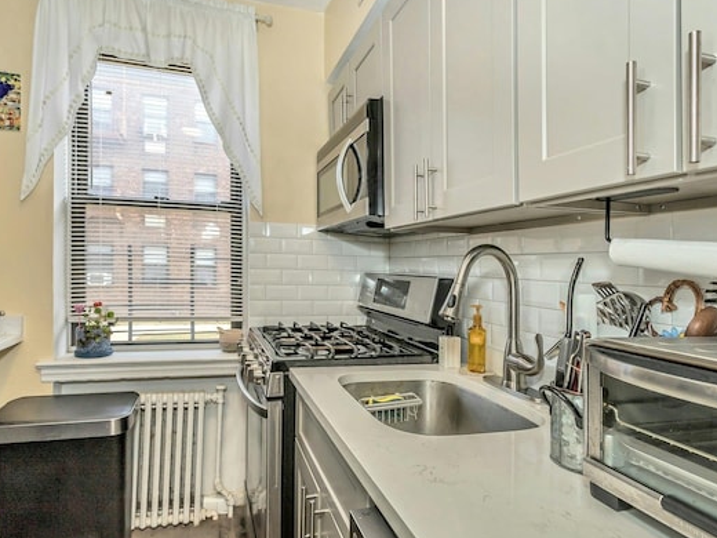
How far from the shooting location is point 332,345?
1952 millimetres

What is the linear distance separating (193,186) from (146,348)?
0.90 m

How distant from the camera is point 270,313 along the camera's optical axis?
8.54ft

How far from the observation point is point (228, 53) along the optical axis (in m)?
2.53

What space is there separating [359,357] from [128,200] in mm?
1574

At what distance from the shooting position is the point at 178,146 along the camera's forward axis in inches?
103

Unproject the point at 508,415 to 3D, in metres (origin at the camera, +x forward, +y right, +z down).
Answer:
(1.31, 0.40, 0.39)

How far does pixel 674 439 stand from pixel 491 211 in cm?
69

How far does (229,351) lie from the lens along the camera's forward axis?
260cm

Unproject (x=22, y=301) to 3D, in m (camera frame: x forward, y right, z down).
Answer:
(2.32, -1.58, 0.15)

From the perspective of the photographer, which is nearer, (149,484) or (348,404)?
(348,404)

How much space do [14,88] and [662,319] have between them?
2745 millimetres

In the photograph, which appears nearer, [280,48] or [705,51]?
[705,51]

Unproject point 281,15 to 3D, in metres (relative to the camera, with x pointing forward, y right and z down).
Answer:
(2.70, -0.42, -1.38)

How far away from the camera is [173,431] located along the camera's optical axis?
2.46 m

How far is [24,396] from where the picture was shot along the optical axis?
2.28 metres

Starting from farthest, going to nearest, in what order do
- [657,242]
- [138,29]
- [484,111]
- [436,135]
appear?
[138,29] → [436,135] → [484,111] → [657,242]

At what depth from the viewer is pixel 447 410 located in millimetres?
1598

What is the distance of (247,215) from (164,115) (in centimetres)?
68

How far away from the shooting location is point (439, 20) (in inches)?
56.7

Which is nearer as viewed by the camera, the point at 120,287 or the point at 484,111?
the point at 484,111

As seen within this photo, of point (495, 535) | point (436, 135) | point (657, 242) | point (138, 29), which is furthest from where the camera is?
point (138, 29)

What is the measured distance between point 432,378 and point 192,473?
1.55m
